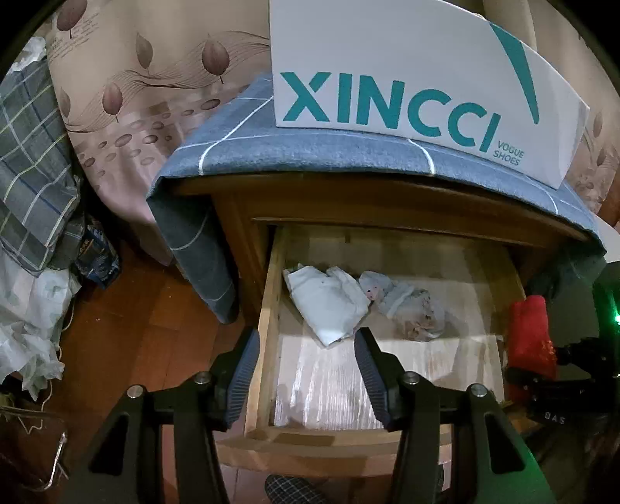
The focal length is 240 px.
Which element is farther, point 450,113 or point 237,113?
point 237,113

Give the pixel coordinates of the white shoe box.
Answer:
(419, 74)

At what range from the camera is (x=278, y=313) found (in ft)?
0.909

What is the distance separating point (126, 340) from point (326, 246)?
623mm

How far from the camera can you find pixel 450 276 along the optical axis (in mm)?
332

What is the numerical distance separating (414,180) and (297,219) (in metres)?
0.109

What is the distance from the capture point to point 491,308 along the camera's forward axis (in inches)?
11.63

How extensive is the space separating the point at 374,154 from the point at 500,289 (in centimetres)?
33.8

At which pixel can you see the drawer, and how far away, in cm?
[267,310], 23.4 cm

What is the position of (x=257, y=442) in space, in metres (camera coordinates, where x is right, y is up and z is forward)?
(-0.036, -0.130, 0.139)

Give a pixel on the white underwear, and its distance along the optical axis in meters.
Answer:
[326,302], 0.273 meters

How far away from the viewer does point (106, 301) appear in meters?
0.588

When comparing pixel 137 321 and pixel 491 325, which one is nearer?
pixel 491 325

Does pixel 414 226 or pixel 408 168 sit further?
pixel 414 226

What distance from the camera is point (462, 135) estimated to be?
12.7 centimetres

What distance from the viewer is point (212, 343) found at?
20.86 inches

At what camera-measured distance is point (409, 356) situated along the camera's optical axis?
0.876 ft

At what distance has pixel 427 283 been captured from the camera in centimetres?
32.7

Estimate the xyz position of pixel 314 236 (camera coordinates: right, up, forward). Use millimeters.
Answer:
(13, 47, 369)
